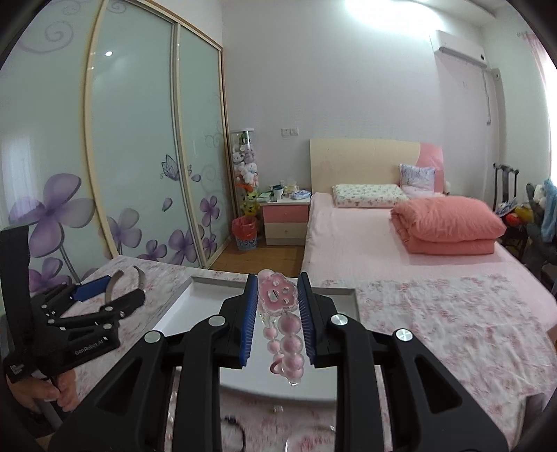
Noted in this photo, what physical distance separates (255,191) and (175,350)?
219.1 cm

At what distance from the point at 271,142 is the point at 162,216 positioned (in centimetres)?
136.9

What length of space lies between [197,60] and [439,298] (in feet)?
7.436

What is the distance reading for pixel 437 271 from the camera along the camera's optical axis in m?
0.837

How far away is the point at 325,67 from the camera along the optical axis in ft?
5.689

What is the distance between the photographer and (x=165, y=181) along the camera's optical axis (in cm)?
133.9

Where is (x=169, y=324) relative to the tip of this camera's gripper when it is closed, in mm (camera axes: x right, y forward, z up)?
(-196, 192, -142)

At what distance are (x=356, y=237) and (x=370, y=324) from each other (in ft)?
3.270

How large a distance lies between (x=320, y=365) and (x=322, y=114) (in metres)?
2.256

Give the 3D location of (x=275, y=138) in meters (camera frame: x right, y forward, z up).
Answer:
(-0.030, 2.123, 0.913)

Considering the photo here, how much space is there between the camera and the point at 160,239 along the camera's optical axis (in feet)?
4.233

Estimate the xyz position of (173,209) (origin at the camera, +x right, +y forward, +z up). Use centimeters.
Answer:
(-76.1, 143.4, 11.6)

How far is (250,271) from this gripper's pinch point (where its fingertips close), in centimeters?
171.5

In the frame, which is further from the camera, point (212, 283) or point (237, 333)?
point (212, 283)

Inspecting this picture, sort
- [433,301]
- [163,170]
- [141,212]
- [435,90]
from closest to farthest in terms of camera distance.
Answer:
1. [433,301]
2. [141,212]
3. [163,170]
4. [435,90]

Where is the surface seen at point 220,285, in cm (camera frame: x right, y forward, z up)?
(-11.5, 40.7, -11.9)

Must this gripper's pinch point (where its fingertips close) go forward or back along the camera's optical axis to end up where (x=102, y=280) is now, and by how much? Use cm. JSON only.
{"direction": "forward", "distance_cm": 5.2}

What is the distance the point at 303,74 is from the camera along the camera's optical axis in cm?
180.6

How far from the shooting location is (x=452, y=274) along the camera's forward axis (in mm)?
783

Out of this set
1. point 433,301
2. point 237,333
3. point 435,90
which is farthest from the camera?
point 435,90

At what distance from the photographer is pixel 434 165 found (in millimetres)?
1759

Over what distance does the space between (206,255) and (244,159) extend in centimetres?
100.2

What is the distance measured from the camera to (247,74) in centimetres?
189.4

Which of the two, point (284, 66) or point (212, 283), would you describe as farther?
point (284, 66)

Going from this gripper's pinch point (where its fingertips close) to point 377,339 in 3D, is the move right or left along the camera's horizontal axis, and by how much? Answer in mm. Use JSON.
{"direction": "right", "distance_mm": 36}

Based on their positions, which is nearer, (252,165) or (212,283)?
(212,283)

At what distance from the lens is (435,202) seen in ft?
3.392
